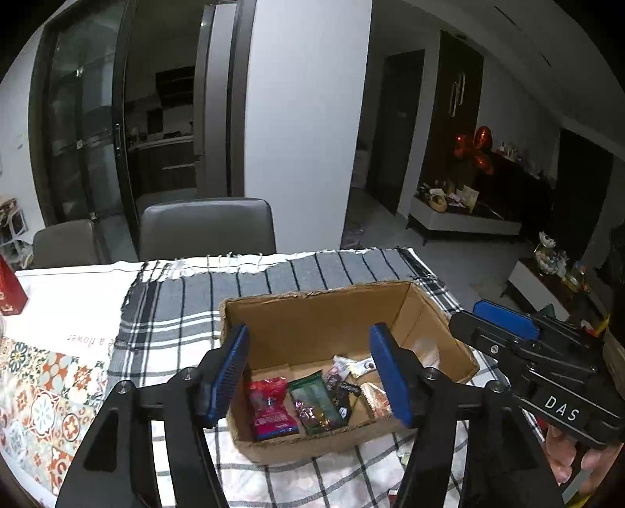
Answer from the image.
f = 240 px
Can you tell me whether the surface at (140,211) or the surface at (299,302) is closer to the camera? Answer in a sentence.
Between the surface at (299,302) and the surface at (140,211), the nearer to the camera turns out to be the surface at (299,302).

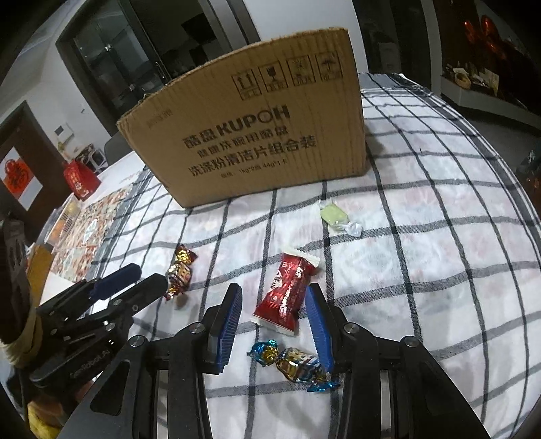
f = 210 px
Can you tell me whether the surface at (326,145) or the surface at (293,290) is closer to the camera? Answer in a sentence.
Between the surface at (293,290) and the surface at (326,145), the nearer to the camera turns out to be the surface at (293,290).

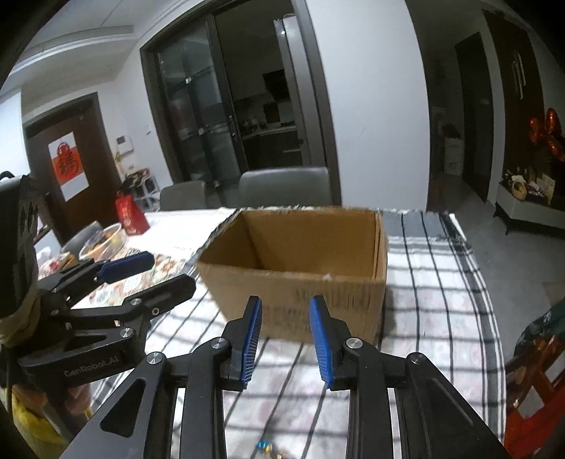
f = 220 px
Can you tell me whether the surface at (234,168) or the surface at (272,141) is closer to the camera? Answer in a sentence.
Between the surface at (272,141) and the surface at (234,168), the nearer to the camera turns out to be the surface at (234,168).

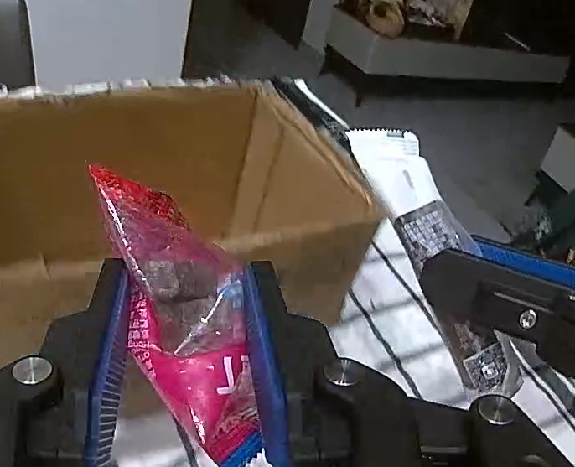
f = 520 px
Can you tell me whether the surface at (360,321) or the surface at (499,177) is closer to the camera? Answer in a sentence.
Between the surface at (499,177) and the surface at (360,321), the nearer to the camera turns out to be the surface at (360,321).

